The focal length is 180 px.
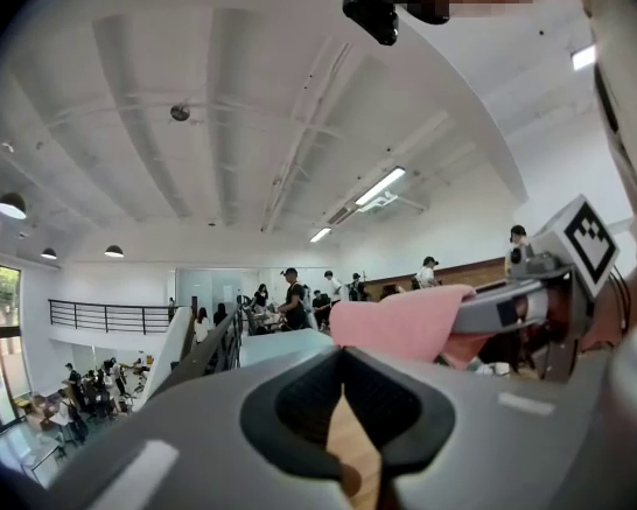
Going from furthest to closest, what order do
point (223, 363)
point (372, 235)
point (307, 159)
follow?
point (372, 235) > point (307, 159) > point (223, 363)

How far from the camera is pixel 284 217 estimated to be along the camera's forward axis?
5.296 meters

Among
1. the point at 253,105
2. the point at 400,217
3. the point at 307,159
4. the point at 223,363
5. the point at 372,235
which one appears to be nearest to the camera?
the point at 223,363

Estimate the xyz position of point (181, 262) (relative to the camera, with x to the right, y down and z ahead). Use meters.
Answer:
(-4.290, 0.198, 4.883)

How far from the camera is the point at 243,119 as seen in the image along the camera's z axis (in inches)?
84.77

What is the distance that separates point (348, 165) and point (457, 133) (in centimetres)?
198.4

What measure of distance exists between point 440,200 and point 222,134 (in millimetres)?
4316

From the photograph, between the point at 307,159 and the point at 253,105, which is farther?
the point at 307,159

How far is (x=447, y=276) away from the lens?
10.174ft

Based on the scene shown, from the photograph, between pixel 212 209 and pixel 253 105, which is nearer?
pixel 253 105

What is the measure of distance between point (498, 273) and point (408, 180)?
2.513m

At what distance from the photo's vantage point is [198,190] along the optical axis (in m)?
3.762

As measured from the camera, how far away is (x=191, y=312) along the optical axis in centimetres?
449.1

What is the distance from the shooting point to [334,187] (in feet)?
12.768

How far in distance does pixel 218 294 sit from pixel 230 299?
457 mm

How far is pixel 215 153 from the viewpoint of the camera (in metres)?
2.644

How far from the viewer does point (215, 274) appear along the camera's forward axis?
19.945ft

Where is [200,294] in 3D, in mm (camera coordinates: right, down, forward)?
(-4267, 1388, 5741)

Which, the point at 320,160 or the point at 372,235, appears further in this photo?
the point at 372,235

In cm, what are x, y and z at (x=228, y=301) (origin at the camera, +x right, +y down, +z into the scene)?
(-336.7, 170.1, 615.2)

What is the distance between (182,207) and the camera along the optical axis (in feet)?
14.202

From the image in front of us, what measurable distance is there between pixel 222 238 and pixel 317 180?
12.428ft

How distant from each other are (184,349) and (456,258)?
20.773 ft
